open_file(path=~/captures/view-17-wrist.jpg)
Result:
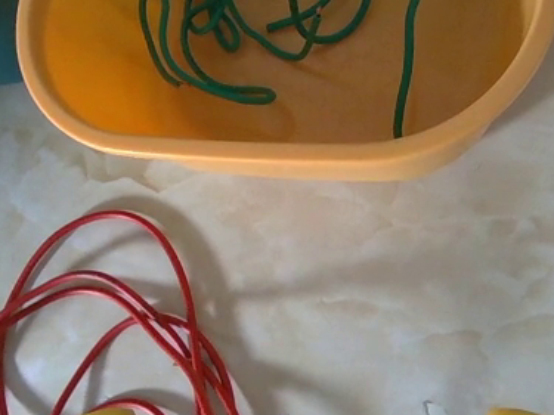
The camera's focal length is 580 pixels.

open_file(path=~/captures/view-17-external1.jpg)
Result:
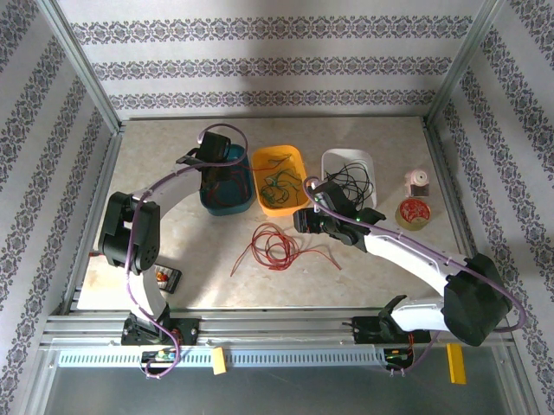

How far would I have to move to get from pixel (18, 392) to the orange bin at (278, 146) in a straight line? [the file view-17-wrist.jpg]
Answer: ~6.3 in
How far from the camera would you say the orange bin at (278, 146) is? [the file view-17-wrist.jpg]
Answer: ~6.1 in
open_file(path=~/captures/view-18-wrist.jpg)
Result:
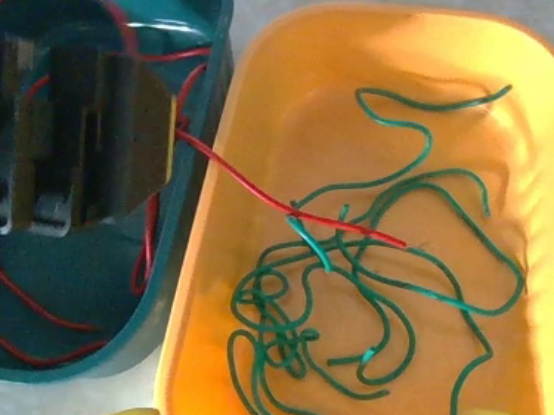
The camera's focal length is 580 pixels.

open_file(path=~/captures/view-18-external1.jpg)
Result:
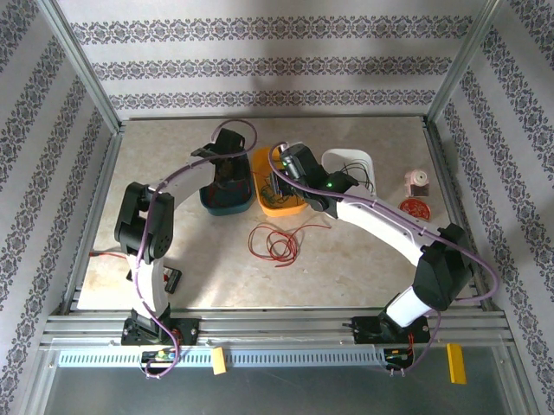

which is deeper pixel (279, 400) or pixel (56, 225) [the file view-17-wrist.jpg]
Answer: pixel (56, 225)
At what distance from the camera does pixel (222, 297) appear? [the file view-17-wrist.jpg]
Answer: ~8.7 in
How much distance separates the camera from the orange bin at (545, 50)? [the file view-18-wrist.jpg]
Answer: ~10.7 in
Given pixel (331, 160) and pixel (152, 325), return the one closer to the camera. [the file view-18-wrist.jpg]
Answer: pixel (152, 325)
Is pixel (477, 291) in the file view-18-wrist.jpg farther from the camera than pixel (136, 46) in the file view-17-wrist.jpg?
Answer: yes
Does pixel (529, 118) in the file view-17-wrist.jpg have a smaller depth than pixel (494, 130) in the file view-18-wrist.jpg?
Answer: yes
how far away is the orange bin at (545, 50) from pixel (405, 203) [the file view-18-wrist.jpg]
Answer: ~4.1 in
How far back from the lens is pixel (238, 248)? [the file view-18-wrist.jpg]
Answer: ~11.8 in
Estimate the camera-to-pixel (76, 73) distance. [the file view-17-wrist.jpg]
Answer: ~7.8 in
